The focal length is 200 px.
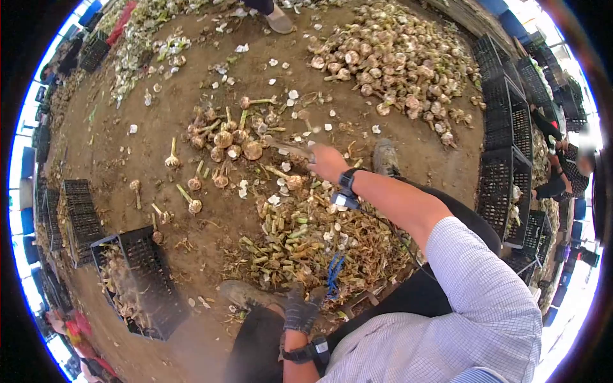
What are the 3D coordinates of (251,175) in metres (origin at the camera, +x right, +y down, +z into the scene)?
(-0.197, -0.081, 0.647)

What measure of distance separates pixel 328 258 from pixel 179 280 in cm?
59.4

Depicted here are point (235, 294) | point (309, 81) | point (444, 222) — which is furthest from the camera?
point (309, 81)

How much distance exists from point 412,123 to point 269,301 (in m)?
0.84

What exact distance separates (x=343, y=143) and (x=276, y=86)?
1.087ft

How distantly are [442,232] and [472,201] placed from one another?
0.67 metres

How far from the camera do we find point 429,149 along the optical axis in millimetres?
693

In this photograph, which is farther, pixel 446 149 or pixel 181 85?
pixel 446 149

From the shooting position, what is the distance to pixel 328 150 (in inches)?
20.35

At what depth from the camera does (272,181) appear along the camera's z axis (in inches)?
26.20

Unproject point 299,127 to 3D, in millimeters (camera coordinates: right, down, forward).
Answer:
(-33, -255, 671)

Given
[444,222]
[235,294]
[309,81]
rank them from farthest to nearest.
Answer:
[309,81] > [235,294] > [444,222]

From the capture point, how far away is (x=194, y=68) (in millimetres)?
574

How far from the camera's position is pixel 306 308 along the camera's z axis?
0.36m

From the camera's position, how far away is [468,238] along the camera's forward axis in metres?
0.21

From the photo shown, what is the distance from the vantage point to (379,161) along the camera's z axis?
0.63 metres

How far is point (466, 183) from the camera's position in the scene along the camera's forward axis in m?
0.66

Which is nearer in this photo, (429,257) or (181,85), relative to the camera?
(429,257)

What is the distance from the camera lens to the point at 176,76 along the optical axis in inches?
22.18

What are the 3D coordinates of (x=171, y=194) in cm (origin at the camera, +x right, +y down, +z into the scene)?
(-51.7, -1.7, 60.9)

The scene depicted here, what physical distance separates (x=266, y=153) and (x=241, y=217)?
0.770ft

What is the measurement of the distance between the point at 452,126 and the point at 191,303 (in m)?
1.33

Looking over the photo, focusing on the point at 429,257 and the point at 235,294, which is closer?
the point at 429,257
